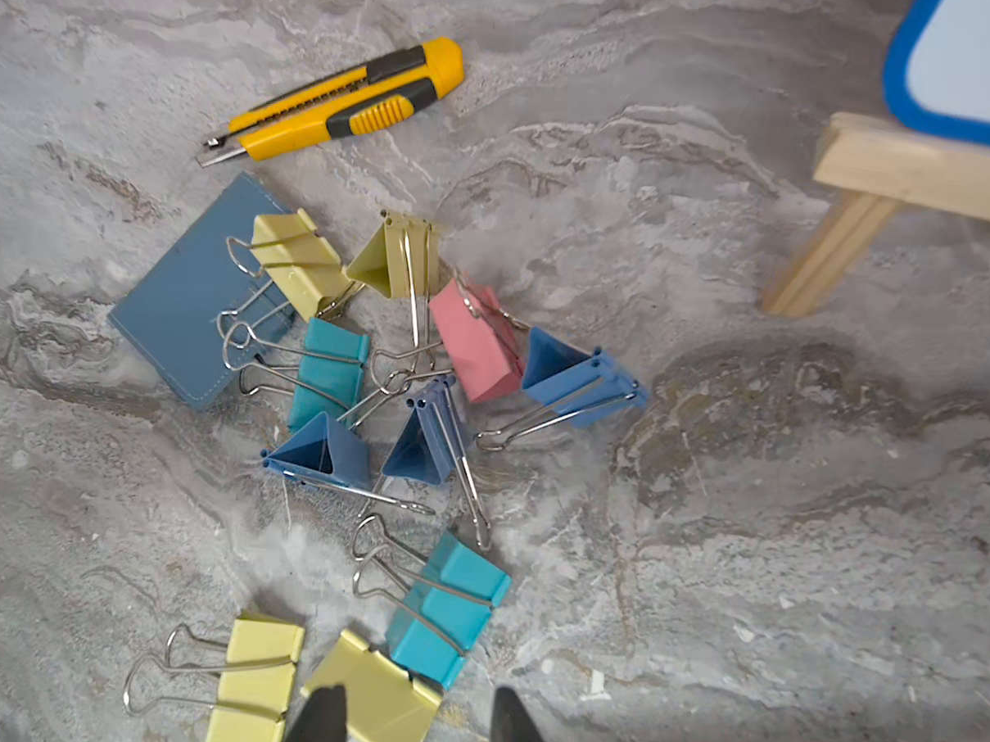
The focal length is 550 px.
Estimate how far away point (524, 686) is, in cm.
23.1
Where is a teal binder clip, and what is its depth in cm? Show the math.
Location: (452, 598)
Edge pixels: (352, 556), (481, 632)
Span in pixels = sqrt((481 - 352)^2 + (632 - 556)^2) = 150 px
Physical span ≈ 6.8 cm
Distance = focal length * physical span / span in pixels = 550 * 6.8 / 150 = 24.9 cm
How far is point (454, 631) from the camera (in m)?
0.231
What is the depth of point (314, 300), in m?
0.270
